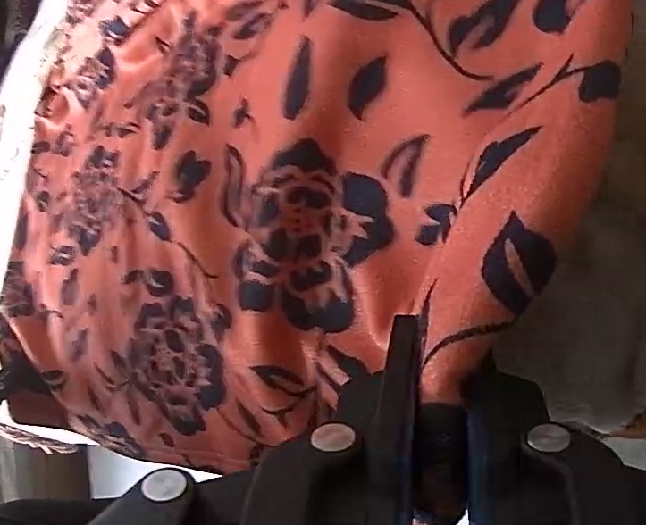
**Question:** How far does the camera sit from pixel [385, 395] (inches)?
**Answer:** Looks like 3.5 in.

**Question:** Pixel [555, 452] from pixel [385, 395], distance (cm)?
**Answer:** ~3.0 cm

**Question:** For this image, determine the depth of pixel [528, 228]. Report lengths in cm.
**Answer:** 9.0 cm from the camera.

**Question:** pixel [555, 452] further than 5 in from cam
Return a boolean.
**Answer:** False

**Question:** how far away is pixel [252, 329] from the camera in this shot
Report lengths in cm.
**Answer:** It's roughly 20.9 cm from the lens.

